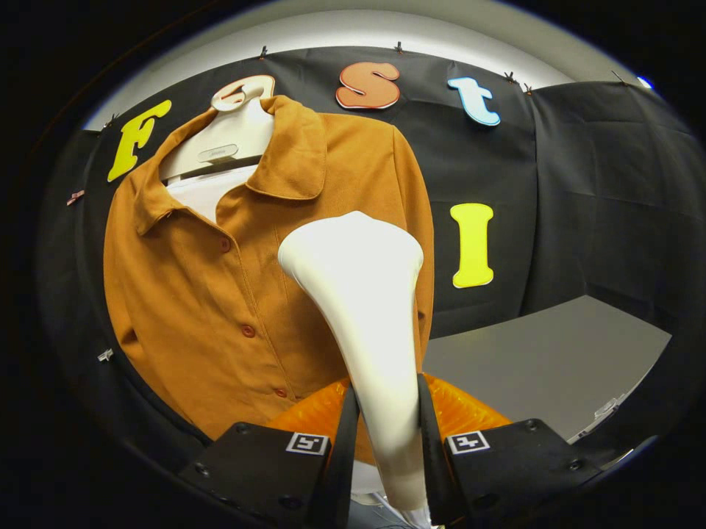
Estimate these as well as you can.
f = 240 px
### Let me check the distance from the rust-orange buttoned shirt seen at [207, 294] to the point seen at [362, 294]. Reply in plain English.
Roughly 6.8 inches.

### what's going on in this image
A gripper holds a smooth white object with a flared end in front of a rust-orange buttoned shirt on a white hanger, with colorful letters on a black cloth backdrop.

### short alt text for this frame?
Gripper holding white object by hanging shirt

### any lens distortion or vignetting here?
Yes, fisheye distortion with dark corners

### For this image, determine the depth of the point seen at [362, 294]. Reply in plain English.
4.8 inches.

